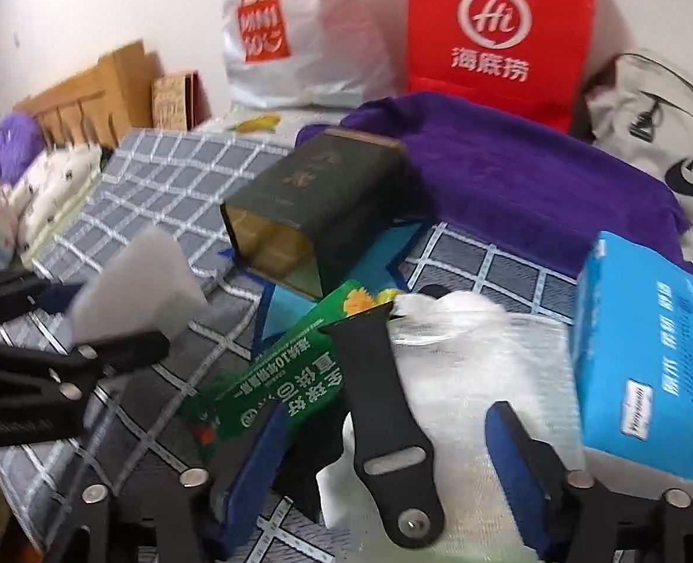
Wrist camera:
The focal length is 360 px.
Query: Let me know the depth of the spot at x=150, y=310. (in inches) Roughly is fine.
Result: 6
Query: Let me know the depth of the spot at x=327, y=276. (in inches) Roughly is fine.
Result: 9
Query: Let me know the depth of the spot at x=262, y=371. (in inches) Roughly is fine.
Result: 7
